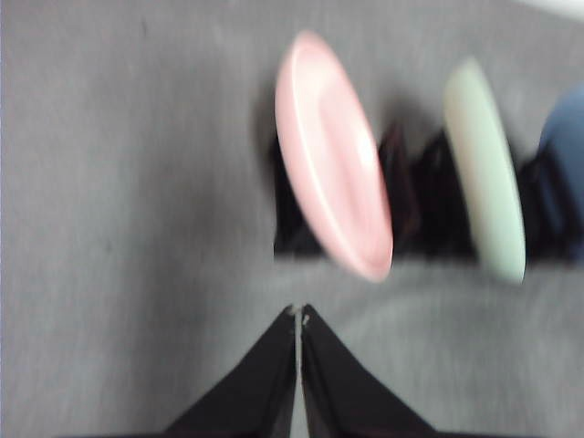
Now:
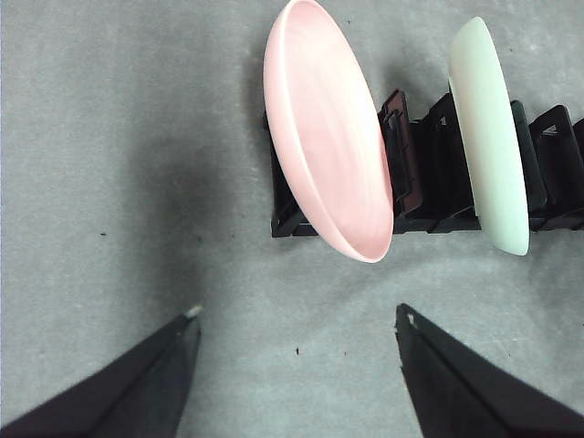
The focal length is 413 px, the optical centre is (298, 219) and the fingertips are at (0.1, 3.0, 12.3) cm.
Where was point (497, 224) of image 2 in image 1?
[494, 255]
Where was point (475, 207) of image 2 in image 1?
[473, 237]
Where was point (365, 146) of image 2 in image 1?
[366, 176]
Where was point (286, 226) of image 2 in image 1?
[288, 249]
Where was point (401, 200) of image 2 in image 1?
[400, 226]
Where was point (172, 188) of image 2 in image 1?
[179, 209]
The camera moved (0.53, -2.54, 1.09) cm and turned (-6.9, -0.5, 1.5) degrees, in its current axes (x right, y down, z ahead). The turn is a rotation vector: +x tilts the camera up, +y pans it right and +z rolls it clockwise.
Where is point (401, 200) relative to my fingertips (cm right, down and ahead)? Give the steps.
In image 1: (400, 226)
Lens distortion: small
With the camera's turn undone = (400, 226) rotated by (6.9, 0.5, -1.5) degrees = (404, 173)
Disparity in y = 173 - 200 = -27 px
Pixels from centre = 173 - 219 = -46 px
Depth = (focal length * move down - pixels from centre * move ahead) / disparity = (413 * (-2.54) - (-46) * 1.09) / (-27) = (-1049.02 - (-50.14)) / (-27) = -998.88 / (-27) = 37.0 cm
Right of the camera = (x - centre x) * depth / focal length = (401 - 298) * 37.0 / 413 = 9.2 cm
Down from the camera = (y - centre y) * depth / focal length = (200 - 219) * 37.0 / 413 = -1.7 cm
From the fingertips = (right, down, depth) - fingertips = (9.2, -1.7, 37.0) - (0.1, 3.0, 12.3) = (9.1, -4.7, 24.7) cm
Between the fingers? no
